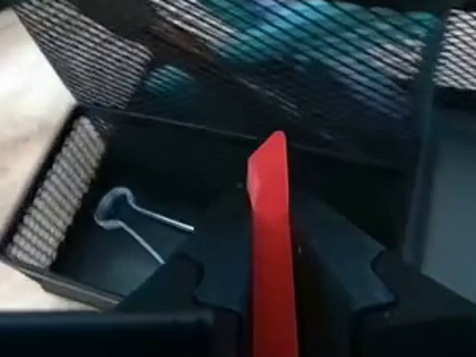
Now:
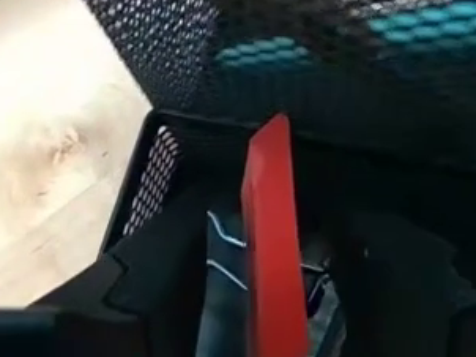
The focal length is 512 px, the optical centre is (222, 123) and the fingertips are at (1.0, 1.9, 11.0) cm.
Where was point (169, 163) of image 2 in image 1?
[88, 143]
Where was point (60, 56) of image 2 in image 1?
[33, 73]
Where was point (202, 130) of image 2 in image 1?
[111, 119]
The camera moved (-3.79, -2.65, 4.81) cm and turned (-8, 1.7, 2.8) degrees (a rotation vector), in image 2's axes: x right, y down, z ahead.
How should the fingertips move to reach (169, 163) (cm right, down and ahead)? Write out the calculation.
Same point in image 1: (88, 143)
Lens distortion: small
With the camera's turn undone = (88, 143) rotated by (8, -1.7, -2.8) degrees = (71, 78)
Disparity in x = 71 - 169 = -98 px
Pixels from centre = 71 - 222 = -151 px
Depth = (focal length × move right - pixels from centre × move ahead) / disparity = (512 × (-3.79) - (-151) × 4.81) / (-98) = (-1940.48 - (-726.31)) / (-98) = -1214.17 / (-98) = 12.4 cm
Right of the camera = (x - centre x) × depth / focal length = (169 - 222) × 12.4 / 512 = -1.3 cm
Down from the camera = (y - centre y) × depth / focal length = (163 - 123) × 12.4 / 512 = 1.0 cm
From the fingertips = (right, down, depth) - fingertips = (-1.3, 1.0, 12.4) - (1.0, 1.9, 11.0) = (-2.3, -0.9, 1.4) cm
Between the fingers? no
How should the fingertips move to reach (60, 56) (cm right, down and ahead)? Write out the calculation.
Same point in image 1: (33, 73)
Lens distortion: small
With the camera's turn undone = (33, 73) rotated by (8, -1.7, -2.8) degrees = (7, 8)
Disparity in x = 7 - 60 = -53 px
Pixels from centre = 7 - 222 = -215 px
Depth = (focal length × move right - pixels from centre × move ahead) / disparity = (512 × (-3.79) - (-215) × 4.81) / (-53) = (-1940.48 - (-1034.15)) / (-53) = -906.33 / (-53) = 17.1 cm
Right of the camera = (x - centre x) × depth / focal length = (60 - 222) × 17.1 / 512 = -5.4 cm
Down from the camera = (y - centre y) × depth / focal length = (56 - 123) × 17.1 / 512 = -2.2 cm
From the fingertips = (right, down, depth) - fingertips = (-5.4, -2.2, 17.1) - (1.0, 1.9, 11.0) = (-6.4, -4.1, 6.1) cm
Between the fingers? no
